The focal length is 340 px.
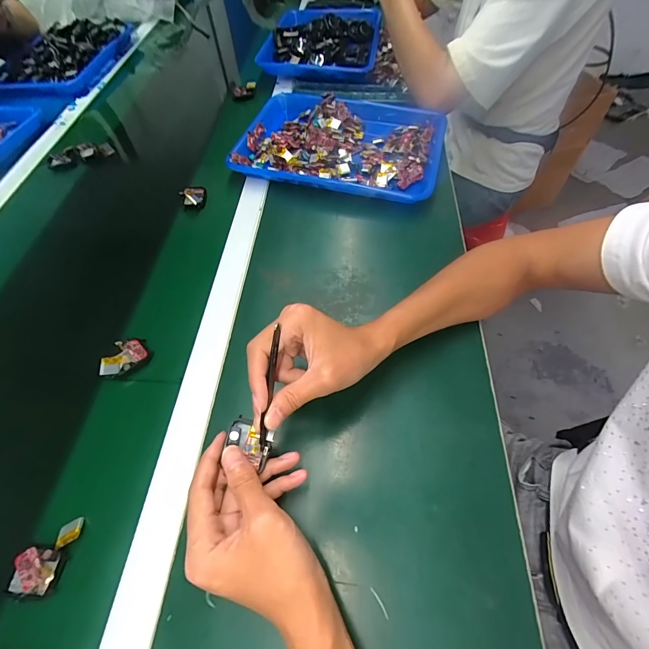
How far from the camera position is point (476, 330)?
0.393 m

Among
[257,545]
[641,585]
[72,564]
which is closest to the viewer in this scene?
[257,545]

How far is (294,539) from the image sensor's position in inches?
9.16

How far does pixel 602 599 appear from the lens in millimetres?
280

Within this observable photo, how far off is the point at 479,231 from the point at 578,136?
0.631 metres

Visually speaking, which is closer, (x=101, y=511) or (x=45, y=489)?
(x=101, y=511)

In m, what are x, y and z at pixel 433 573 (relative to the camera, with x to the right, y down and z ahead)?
(0.090, 0.207, 0.280)

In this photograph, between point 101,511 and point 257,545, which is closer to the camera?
point 257,545

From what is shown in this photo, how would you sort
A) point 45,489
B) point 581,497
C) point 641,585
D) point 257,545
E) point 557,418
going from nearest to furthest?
point 257,545
point 641,585
point 581,497
point 45,489
point 557,418

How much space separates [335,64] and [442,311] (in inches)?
23.45

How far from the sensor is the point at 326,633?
0.214 meters

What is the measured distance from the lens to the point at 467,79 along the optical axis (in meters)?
0.561

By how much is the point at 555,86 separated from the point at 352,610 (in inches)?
34.66

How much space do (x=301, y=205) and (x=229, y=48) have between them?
168.3cm

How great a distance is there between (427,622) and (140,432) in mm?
319

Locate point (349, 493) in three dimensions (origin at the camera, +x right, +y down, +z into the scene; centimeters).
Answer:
(2.3, 15.7, 31.3)

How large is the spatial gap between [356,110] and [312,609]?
0.707m

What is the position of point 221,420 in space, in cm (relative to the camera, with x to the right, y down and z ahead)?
(-10.9, 10.2, 35.6)

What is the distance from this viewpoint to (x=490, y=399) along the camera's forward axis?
0.366m

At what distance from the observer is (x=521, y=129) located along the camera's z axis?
0.719 m

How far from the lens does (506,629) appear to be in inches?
10.18

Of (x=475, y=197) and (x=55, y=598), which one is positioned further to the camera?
(x=475, y=197)

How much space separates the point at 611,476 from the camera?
0.306 metres
